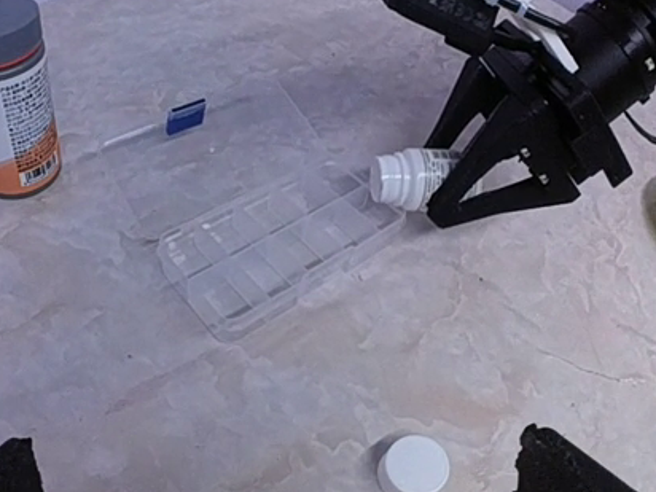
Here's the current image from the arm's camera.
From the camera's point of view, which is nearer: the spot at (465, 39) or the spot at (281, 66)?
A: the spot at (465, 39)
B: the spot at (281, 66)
A: the spot at (465, 39)
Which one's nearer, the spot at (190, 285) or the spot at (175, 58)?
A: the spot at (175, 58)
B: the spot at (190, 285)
B: the spot at (190, 285)
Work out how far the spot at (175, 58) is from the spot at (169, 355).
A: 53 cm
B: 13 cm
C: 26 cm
C: 26 cm
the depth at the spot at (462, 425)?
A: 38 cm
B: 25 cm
B: 25 cm
